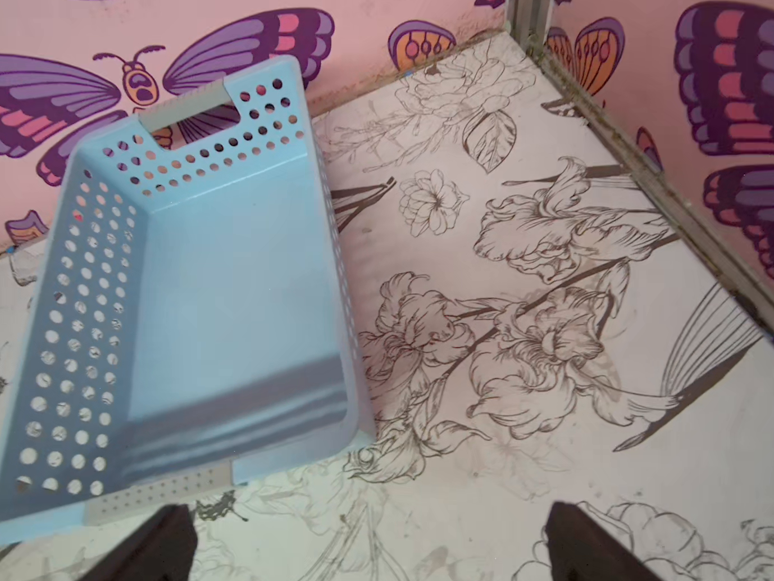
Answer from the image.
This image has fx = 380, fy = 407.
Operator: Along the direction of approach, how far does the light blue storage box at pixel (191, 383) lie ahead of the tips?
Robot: About 0.180 m
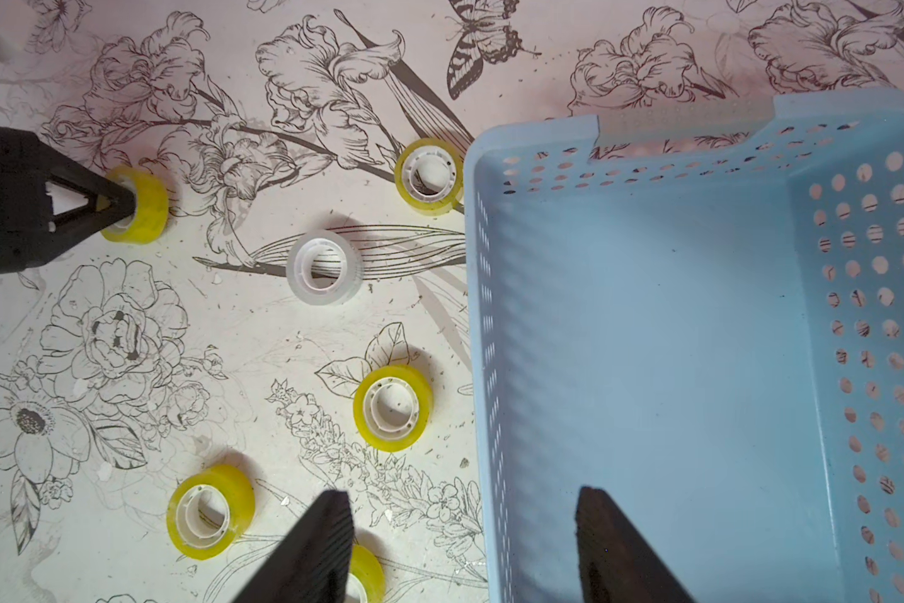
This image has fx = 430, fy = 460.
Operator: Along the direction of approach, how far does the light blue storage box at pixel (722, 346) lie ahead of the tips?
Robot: About 0.156 m
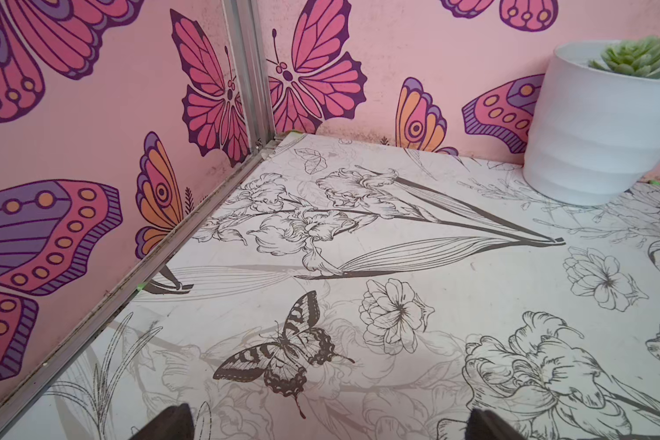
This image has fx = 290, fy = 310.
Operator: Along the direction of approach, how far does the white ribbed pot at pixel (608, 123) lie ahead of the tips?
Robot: About 0.203 m
